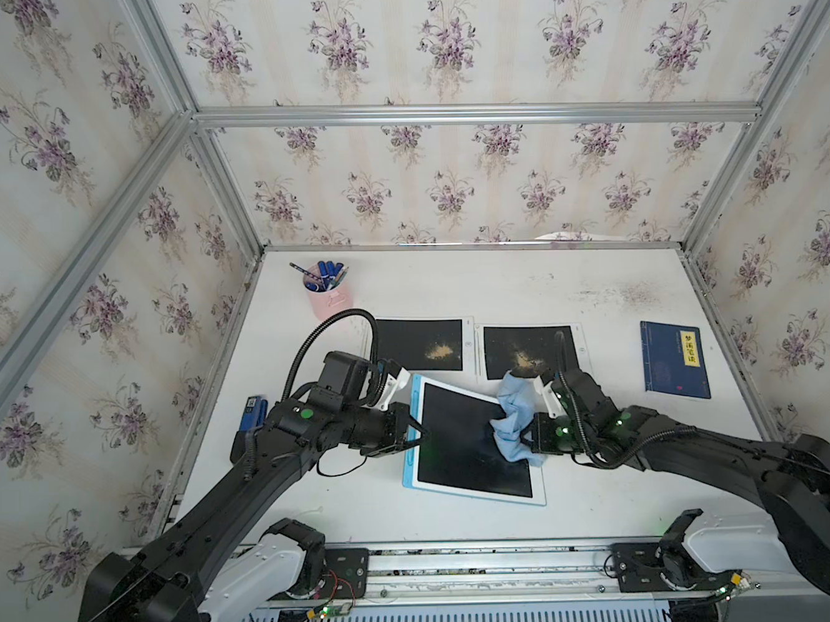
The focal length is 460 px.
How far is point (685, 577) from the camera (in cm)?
66.3
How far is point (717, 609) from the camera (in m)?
0.720
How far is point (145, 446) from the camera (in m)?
0.840
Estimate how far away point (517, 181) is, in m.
1.145
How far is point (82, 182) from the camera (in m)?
0.711
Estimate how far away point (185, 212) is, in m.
0.978
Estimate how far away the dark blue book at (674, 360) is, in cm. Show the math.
Opposite edges: (643, 360), (705, 360)
Physical span ≈ 13.8 cm
Apparent span = 705 - 643 = 62 px
Depth = focal length × physical span / apparent span = 460 × 13.8 / 62 = 102.4 cm
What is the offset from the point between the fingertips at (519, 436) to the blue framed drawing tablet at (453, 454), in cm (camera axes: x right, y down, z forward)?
-12.8, 8.6, 14.8
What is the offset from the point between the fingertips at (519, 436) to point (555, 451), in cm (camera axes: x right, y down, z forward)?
5.0, -0.4, -8.9
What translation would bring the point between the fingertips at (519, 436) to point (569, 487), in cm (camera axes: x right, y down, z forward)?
9.0, 8.7, -2.0
